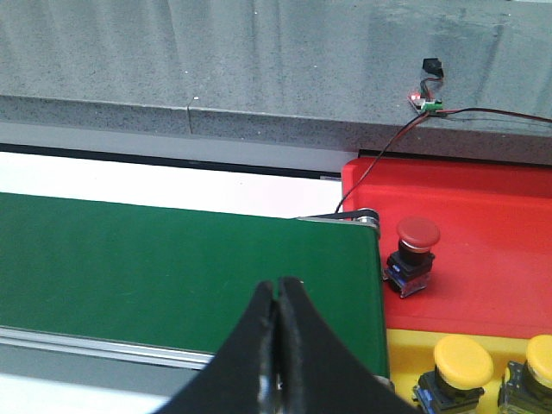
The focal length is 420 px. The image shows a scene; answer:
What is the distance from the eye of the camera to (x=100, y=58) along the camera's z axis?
0.651 metres

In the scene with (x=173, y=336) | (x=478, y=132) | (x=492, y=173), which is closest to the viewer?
(x=173, y=336)

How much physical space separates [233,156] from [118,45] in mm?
297

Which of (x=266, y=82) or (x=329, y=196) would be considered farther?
(x=266, y=82)

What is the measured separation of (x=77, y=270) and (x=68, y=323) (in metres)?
0.053

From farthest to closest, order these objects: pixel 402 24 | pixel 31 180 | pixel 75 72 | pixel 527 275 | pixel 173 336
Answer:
pixel 402 24 → pixel 75 72 → pixel 31 180 → pixel 527 275 → pixel 173 336

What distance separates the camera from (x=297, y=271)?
1.168 feet

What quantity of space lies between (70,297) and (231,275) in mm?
125

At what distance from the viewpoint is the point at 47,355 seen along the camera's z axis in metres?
0.333

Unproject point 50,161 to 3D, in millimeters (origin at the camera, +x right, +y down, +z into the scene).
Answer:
(-314, -50, 604)

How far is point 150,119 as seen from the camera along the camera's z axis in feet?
1.784

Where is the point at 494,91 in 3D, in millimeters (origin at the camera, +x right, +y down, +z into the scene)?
(297, -142, 576)

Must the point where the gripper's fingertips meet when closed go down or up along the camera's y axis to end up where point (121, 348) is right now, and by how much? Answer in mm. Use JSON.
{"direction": "down", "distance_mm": 76}

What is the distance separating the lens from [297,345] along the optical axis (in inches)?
3.18

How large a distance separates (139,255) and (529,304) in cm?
36.9

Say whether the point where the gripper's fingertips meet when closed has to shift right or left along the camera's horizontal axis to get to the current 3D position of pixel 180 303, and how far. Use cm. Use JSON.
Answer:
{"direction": "left", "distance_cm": 7.5}

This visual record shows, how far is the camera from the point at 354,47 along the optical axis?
706mm

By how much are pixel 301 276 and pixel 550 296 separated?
0.855 feet

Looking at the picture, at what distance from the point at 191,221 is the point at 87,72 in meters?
0.342

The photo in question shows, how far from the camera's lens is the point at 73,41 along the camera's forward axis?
70.8cm

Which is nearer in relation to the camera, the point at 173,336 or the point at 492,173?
the point at 173,336

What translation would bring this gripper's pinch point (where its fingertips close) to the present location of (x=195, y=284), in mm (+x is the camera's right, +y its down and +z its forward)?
(-66, 39, 228)

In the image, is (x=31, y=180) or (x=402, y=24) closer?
(x=31, y=180)

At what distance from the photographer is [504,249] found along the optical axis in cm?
47.1

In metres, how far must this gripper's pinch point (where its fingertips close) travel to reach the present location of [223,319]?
0.215

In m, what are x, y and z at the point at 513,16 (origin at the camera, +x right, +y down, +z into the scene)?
(0.483, -0.363, 0.862)

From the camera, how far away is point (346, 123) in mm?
510
